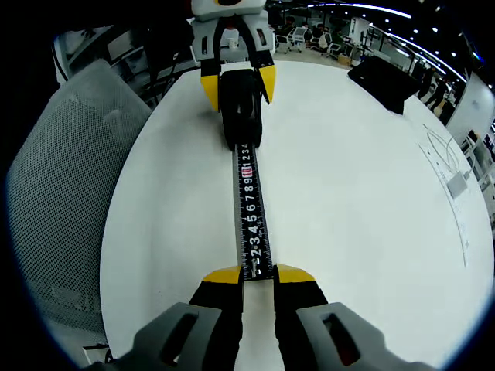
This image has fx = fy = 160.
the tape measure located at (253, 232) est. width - 2.3 centimetres.
